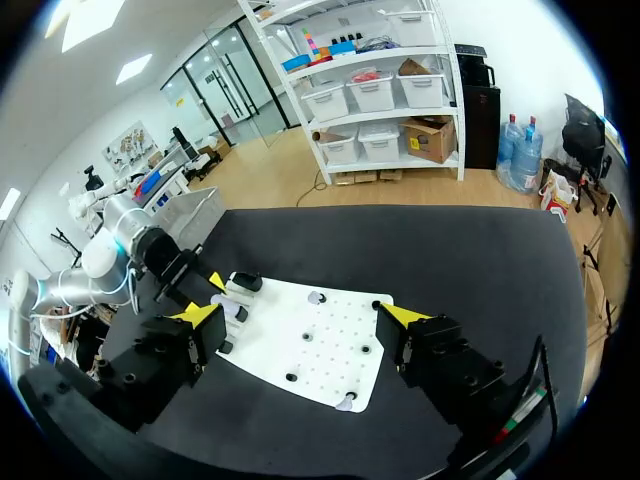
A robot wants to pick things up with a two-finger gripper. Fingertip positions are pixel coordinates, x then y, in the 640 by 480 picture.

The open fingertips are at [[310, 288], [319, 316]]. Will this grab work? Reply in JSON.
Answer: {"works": true}

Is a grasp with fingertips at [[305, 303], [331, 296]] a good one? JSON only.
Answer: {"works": true}

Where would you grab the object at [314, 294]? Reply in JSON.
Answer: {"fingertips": [[301, 313], [331, 284]]}

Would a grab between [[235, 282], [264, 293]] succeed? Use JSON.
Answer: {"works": true}

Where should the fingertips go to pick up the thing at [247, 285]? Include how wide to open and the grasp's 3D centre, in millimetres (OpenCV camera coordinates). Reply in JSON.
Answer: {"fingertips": [[246, 268], [257, 301]], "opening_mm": 82, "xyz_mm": [-97, 88, 352]}

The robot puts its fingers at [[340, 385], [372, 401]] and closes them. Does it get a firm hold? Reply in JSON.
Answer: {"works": false, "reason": "slips"}

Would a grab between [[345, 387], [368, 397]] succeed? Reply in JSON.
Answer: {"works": false, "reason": "slips"}

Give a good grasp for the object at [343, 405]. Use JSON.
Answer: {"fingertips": [[336, 395], [362, 409]]}

